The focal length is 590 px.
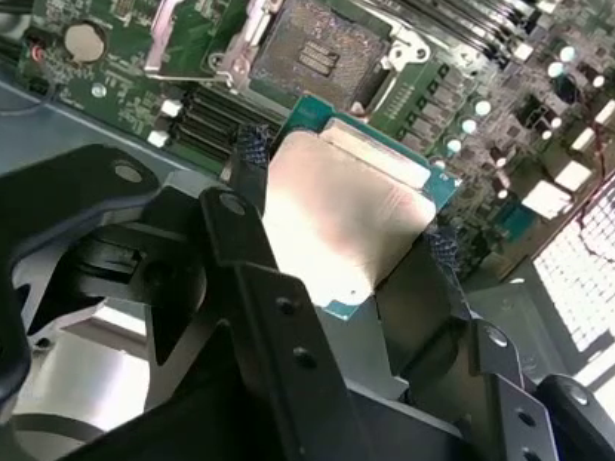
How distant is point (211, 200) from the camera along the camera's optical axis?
0.356 ft

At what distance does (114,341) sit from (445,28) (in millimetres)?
223

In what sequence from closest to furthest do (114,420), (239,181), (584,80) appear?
(239,181), (584,80), (114,420)

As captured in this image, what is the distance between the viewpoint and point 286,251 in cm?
15.2

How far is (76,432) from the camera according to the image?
0.36 metres

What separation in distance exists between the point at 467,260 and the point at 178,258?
313 mm

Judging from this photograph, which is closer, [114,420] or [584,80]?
[584,80]

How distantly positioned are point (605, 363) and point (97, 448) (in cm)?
25.7

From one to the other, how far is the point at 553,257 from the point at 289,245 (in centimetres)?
23.3

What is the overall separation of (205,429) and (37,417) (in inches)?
13.82

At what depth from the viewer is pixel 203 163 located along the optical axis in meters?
0.35

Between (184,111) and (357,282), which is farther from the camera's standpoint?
(184,111)

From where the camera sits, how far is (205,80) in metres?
0.32

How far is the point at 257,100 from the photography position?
32.9 centimetres

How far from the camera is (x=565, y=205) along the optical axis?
0.34 m

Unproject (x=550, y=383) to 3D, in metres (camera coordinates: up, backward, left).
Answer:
(-0.030, -0.114, -0.047)

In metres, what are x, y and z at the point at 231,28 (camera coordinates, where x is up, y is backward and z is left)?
(0.105, -0.311, 0.040)

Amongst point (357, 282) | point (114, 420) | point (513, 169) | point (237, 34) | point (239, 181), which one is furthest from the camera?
point (114, 420)

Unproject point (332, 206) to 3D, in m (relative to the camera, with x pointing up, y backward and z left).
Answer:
(0.006, -0.145, -0.006)

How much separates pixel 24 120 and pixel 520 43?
256mm

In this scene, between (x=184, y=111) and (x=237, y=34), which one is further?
(x=184, y=111)

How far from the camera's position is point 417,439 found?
84 millimetres

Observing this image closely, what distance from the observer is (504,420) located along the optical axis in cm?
8.8
